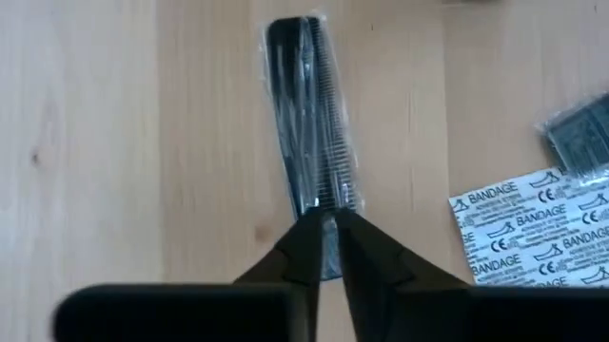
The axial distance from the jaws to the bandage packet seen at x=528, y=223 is 0.031 m.
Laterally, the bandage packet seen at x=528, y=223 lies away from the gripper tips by 0.096 m to the right.
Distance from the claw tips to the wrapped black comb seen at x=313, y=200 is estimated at 0.037 m.
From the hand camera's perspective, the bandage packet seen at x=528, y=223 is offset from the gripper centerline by 0.019 m down.
